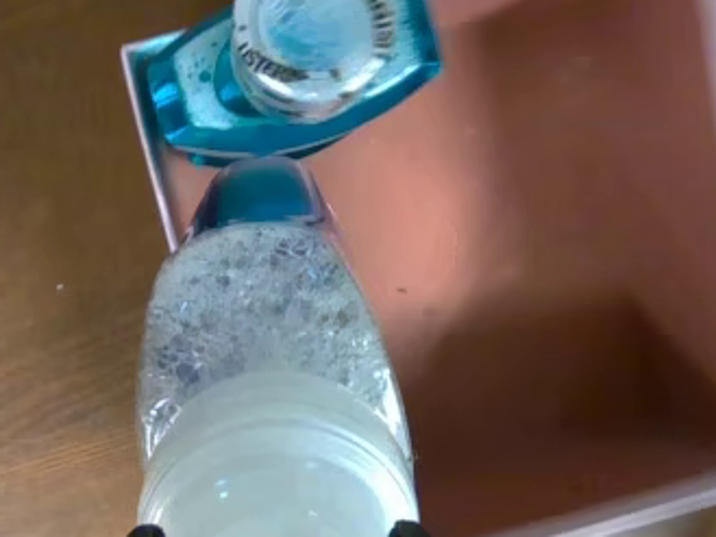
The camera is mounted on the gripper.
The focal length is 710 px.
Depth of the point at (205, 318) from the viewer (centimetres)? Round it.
13

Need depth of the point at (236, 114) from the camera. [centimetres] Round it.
18

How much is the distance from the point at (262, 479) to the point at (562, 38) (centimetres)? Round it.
28

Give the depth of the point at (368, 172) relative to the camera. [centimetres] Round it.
32

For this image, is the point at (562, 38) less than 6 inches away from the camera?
No.

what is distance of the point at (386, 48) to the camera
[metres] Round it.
0.14

